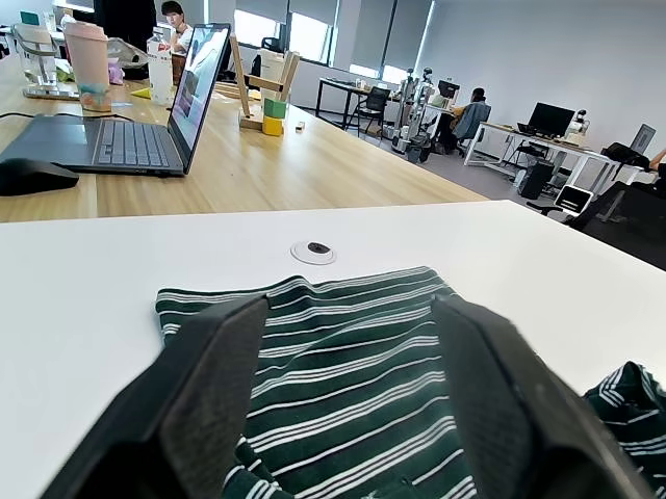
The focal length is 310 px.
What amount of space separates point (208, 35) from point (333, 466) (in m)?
0.704

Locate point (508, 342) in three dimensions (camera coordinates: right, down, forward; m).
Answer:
(0.035, 0.015, 0.065)

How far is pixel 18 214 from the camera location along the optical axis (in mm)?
331

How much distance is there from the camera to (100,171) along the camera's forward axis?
44.3 centimetres

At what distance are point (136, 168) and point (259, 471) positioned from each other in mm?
463

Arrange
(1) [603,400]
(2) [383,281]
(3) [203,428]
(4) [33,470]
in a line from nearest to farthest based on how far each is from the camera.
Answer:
(3) [203,428] < (4) [33,470] < (1) [603,400] < (2) [383,281]

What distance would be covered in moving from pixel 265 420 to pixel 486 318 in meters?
0.167

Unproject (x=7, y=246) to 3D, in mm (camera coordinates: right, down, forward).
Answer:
(-290, -22, 271)

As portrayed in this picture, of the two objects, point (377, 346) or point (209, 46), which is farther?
point (209, 46)

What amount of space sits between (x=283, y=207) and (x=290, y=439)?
0.351m

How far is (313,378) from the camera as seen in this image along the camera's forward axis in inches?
8.88

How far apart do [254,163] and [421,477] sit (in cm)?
58.2

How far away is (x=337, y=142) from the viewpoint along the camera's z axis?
926 mm

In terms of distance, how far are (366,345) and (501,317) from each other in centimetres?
19.8

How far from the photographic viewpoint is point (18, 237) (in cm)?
28.4

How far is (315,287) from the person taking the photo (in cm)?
31.6

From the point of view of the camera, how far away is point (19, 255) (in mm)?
267

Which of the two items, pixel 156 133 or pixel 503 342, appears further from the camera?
pixel 156 133

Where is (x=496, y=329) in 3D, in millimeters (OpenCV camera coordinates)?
(34, 13, 69)

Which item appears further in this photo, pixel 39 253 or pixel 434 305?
pixel 39 253

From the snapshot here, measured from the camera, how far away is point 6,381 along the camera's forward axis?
0.185 meters

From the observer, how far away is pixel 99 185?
16.29 inches

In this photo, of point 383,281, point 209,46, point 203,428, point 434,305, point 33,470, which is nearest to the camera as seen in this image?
point 203,428
